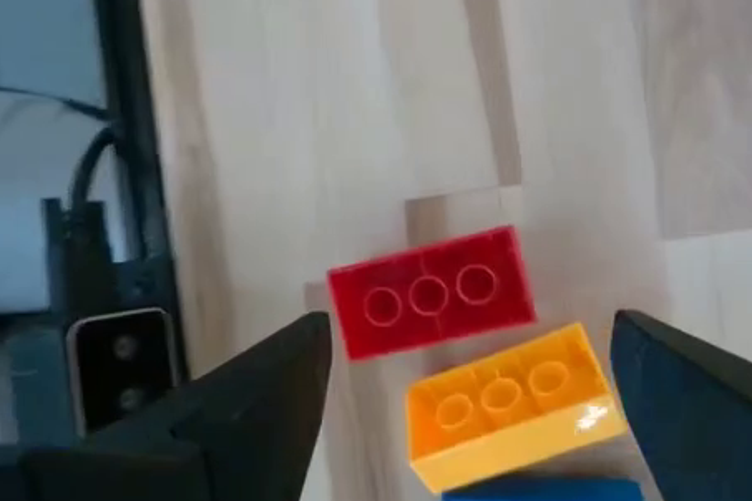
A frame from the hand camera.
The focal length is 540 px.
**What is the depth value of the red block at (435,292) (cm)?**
In camera coordinates, the red block at (435,292) has a depth of 17.8cm.

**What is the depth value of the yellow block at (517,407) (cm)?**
In camera coordinates, the yellow block at (517,407) has a depth of 16.8cm.

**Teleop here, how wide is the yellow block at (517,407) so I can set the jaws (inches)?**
The physical width of the yellow block at (517,407) comes out to 1.4in.

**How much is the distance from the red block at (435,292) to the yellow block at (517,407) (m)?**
The actual distance between the red block at (435,292) and the yellow block at (517,407) is close to 0.044m.

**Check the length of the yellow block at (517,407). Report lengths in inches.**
The actual length of the yellow block at (517,407) is close to 2.6in.

